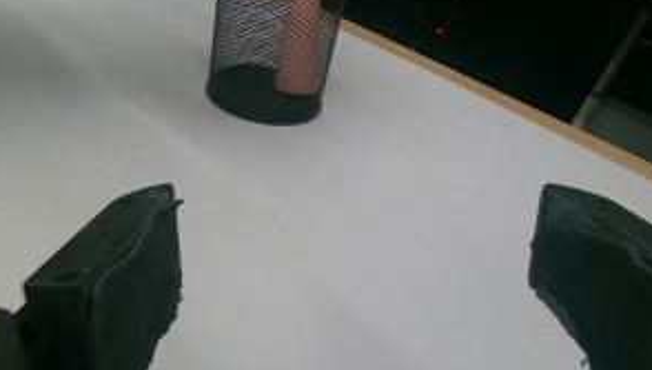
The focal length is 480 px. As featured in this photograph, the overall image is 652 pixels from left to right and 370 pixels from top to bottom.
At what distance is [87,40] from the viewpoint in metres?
0.360

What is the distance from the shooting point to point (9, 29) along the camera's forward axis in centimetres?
34.5

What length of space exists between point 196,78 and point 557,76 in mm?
1551

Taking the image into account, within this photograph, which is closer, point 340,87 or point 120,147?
point 120,147

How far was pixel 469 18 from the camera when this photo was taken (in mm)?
1843

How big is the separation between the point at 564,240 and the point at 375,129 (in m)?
0.268

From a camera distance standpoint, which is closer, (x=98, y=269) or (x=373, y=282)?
(x=98, y=269)

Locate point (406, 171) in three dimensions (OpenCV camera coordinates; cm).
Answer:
(5.1, -0.9, 30.8)

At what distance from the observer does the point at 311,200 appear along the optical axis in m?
0.260

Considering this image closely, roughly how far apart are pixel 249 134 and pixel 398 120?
0.124 m

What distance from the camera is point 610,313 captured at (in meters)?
0.075

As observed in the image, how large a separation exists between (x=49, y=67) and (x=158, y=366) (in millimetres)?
241

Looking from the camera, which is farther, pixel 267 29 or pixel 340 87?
pixel 340 87

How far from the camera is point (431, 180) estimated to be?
1.006 ft

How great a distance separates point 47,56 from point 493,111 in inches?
14.03

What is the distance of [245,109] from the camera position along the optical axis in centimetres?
31.1

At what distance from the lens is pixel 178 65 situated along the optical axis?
0.361 metres

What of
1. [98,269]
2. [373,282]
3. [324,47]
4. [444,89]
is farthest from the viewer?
[444,89]

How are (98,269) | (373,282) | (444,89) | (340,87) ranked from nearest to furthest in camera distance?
1. (98,269)
2. (373,282)
3. (340,87)
4. (444,89)

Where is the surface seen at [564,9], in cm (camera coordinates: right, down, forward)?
(75.4, -55.5, 152.7)

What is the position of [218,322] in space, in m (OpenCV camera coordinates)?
(-0.041, 0.052, 0.182)

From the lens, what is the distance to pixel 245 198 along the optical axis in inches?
9.76

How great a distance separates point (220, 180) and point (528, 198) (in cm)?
19.7
